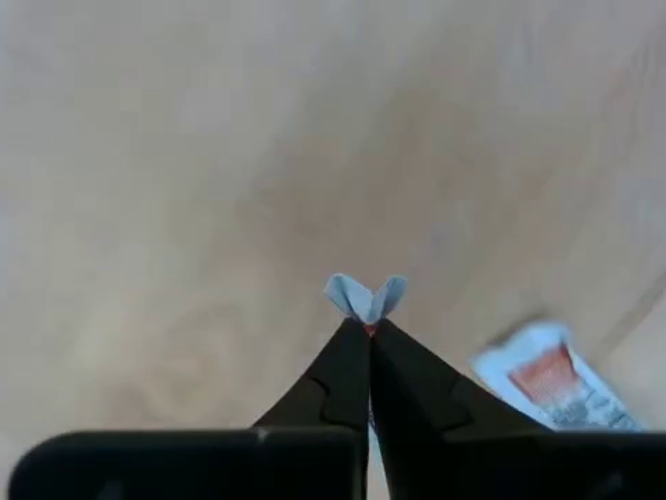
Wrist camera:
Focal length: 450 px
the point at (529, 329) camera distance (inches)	5
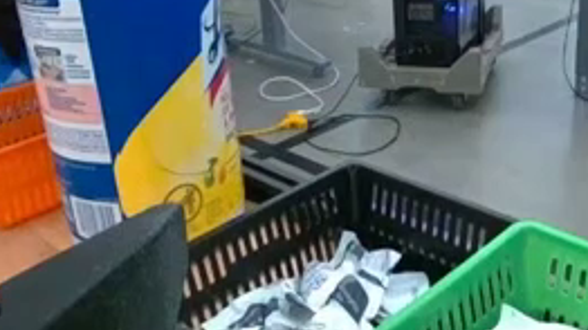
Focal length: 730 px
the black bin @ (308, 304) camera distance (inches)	13
